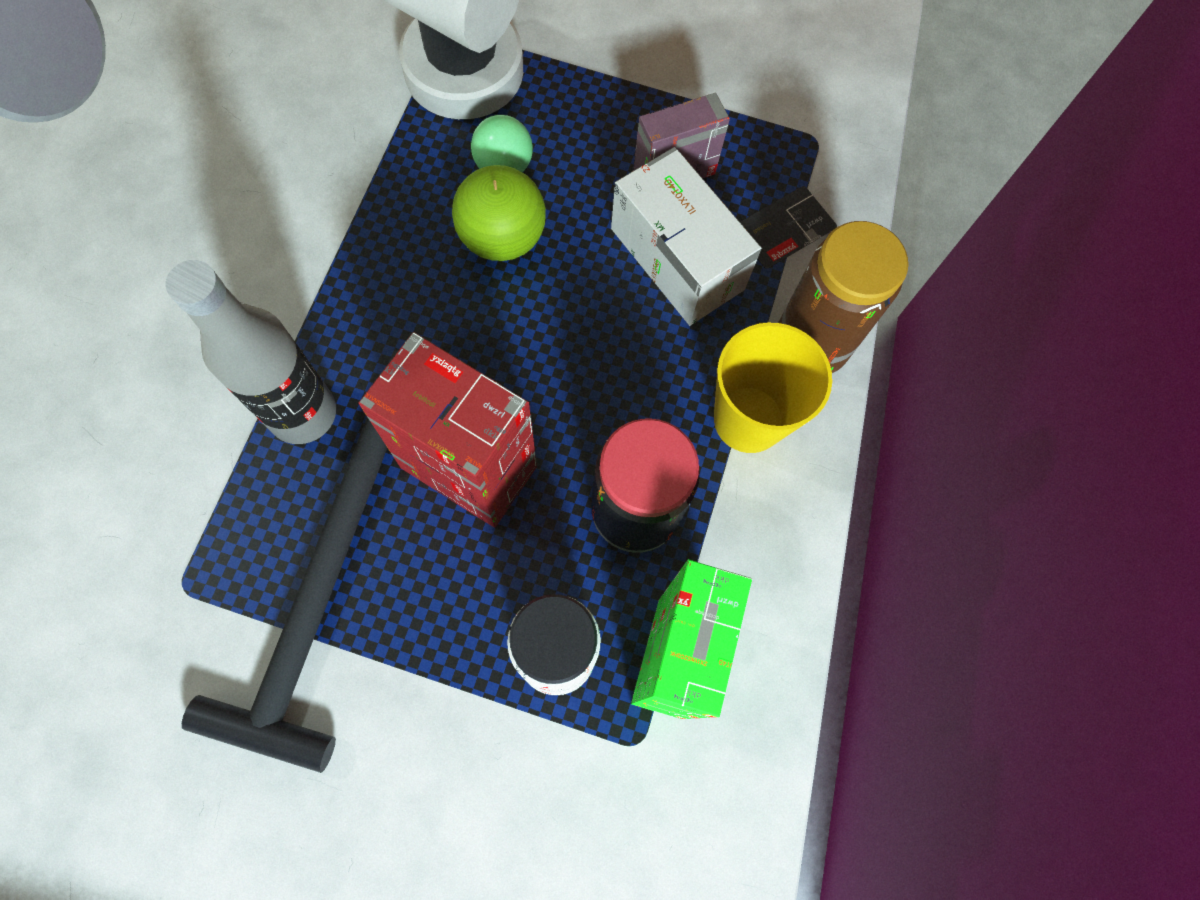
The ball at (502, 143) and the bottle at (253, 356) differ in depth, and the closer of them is the bottle.
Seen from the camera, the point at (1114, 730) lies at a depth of 72.0 cm.
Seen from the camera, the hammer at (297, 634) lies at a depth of 67.2 cm.
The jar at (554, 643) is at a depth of 55.7 cm.
